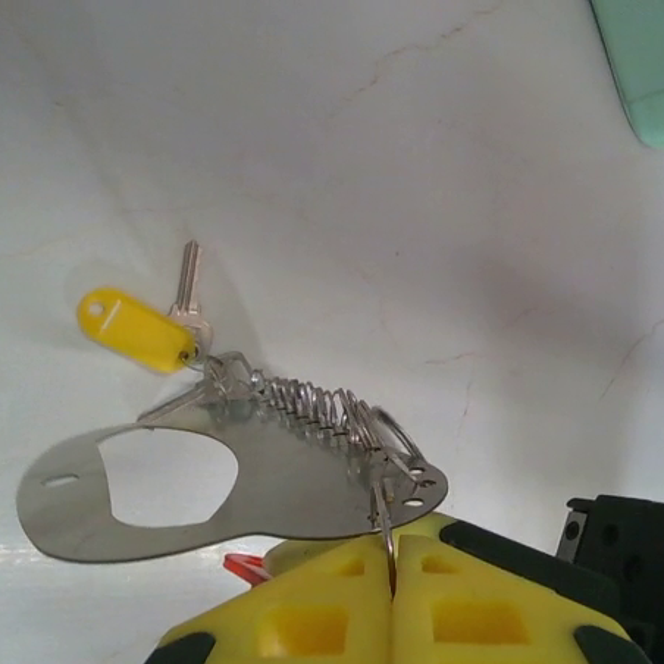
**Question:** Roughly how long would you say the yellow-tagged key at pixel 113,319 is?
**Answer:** 4.8 centimetres.

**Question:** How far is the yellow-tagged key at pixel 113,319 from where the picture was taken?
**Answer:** 23.2 centimetres.

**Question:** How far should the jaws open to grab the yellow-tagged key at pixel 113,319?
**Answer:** 2.2 centimetres.

